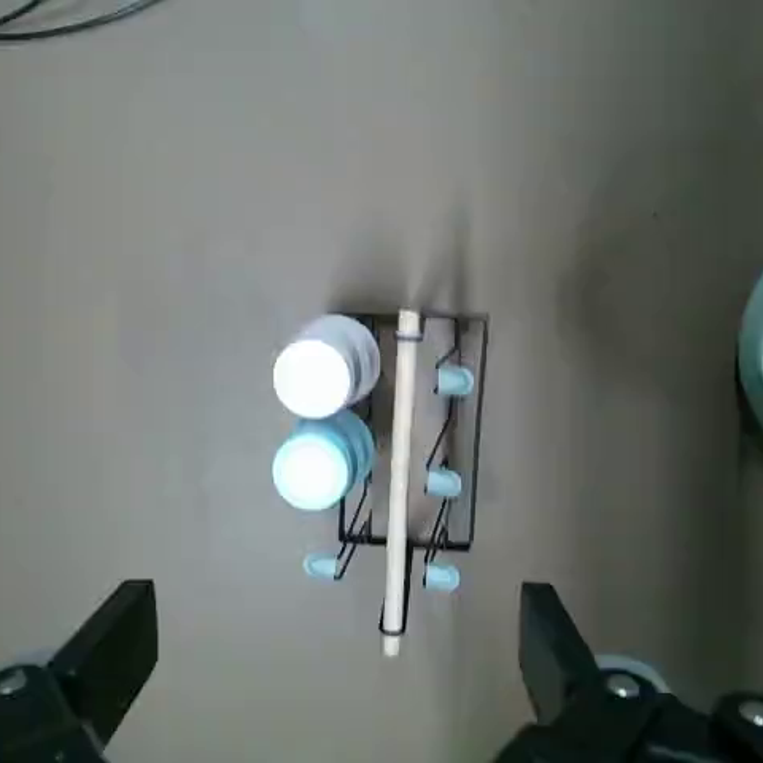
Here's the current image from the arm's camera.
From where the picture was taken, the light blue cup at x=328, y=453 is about 17 in away.
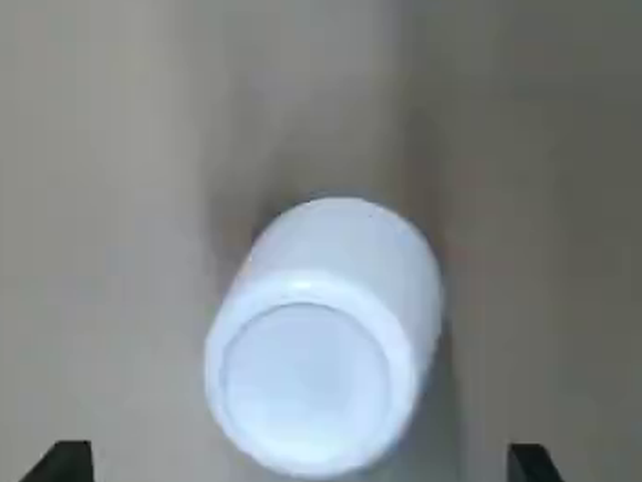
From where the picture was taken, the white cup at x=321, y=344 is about 7 in away.
